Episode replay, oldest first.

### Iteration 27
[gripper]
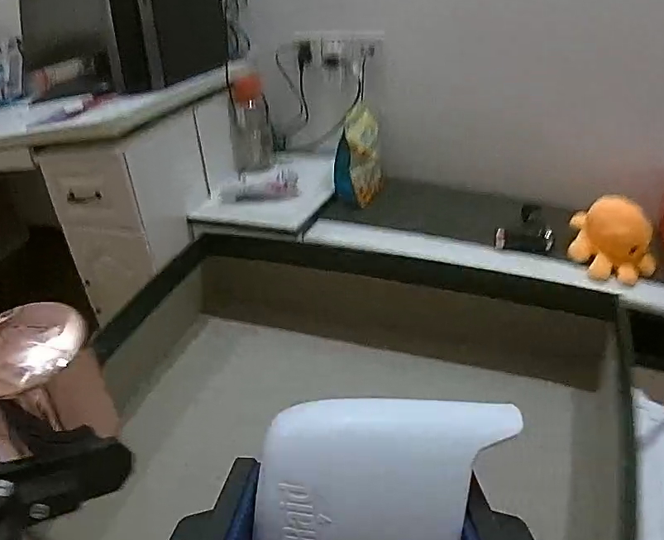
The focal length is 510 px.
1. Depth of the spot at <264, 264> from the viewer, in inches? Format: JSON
{"answer_in": 13.4}

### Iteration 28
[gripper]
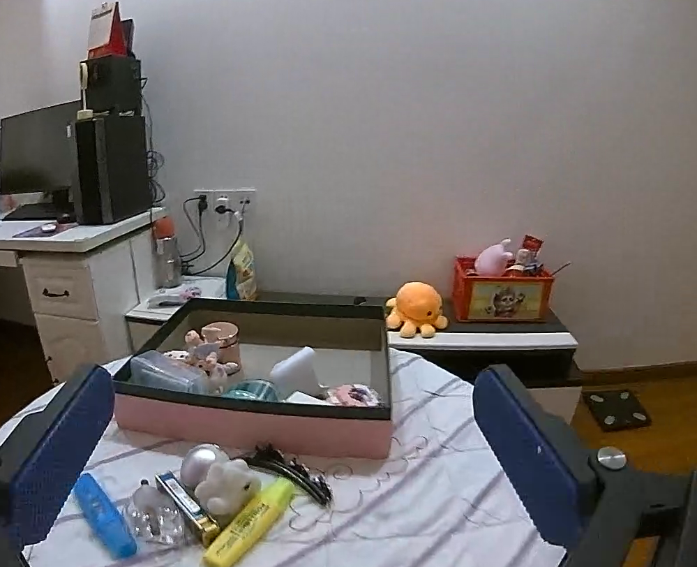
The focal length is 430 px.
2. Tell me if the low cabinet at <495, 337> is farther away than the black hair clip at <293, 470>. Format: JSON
{"answer": true}
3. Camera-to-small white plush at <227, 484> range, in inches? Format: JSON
{"answer_in": 11.7}
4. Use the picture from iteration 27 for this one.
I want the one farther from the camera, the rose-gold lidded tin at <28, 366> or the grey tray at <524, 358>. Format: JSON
{"answer": "grey tray"}
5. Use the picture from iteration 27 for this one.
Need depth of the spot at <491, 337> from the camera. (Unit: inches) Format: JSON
{"answer_in": 11.8}

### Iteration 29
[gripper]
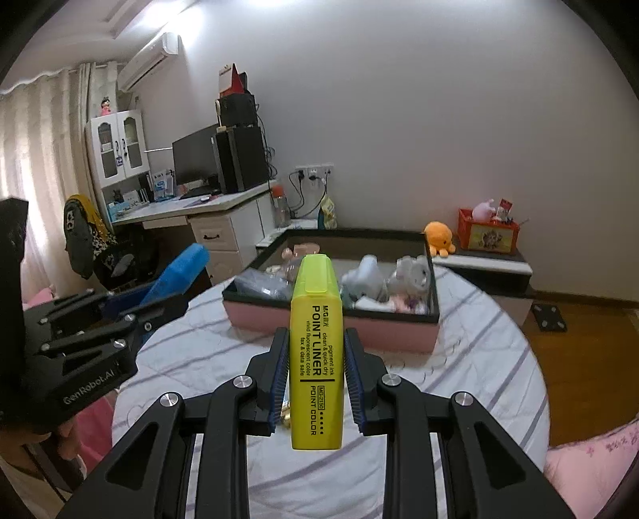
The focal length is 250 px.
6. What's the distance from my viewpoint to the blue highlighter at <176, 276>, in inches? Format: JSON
{"answer_in": 6.2}
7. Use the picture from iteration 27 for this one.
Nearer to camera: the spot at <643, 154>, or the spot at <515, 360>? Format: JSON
{"answer": "spot at <515, 360>"}
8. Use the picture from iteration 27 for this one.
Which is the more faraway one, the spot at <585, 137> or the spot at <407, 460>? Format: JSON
{"answer": "spot at <585, 137>"}

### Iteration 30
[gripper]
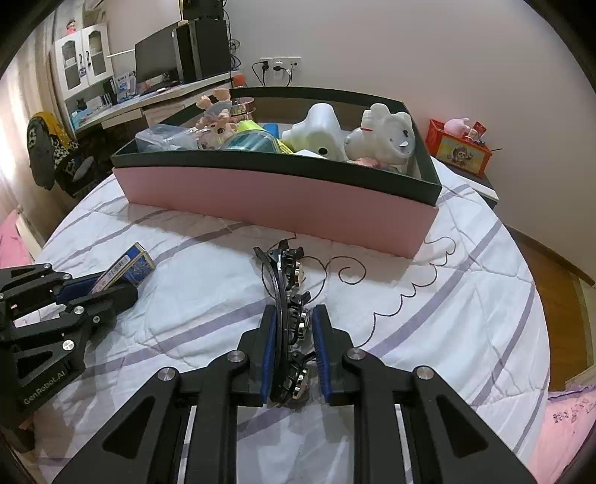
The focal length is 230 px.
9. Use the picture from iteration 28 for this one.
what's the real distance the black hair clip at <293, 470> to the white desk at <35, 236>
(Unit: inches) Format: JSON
{"answer_in": 50.7}
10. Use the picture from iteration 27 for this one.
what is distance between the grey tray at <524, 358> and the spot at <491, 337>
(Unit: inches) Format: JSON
{"answer_in": 1.0}
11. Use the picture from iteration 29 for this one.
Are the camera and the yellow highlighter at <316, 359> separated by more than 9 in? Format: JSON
{"answer": false}
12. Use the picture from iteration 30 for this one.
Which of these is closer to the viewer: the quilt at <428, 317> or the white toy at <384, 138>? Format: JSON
{"answer": "quilt"}
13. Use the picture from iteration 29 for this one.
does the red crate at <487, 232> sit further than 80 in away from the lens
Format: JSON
{"answer": false}
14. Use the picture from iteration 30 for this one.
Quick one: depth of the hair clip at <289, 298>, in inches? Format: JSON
{"answer_in": 4.8}
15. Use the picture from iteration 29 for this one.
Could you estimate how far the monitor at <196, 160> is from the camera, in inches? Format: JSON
{"answer_in": 57.3}
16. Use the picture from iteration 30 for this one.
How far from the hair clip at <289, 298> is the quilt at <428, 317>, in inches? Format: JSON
{"answer_in": 3.3}
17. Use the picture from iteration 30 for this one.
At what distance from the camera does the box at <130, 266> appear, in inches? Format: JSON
{"answer_in": 5.0}
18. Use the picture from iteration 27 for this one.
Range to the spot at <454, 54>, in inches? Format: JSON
{"answer_in": 44.4}
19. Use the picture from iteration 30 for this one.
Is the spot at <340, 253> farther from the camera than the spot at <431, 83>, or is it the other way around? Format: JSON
{"answer": "spot at <431, 83>"}
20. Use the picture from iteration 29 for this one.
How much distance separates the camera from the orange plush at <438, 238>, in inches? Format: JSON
{"answer_in": 41.5}
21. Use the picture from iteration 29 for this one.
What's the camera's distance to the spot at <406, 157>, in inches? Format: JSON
{"answer_in": 46.2}
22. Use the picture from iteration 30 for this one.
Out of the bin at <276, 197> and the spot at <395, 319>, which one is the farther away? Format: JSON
{"answer": "bin at <276, 197>"}
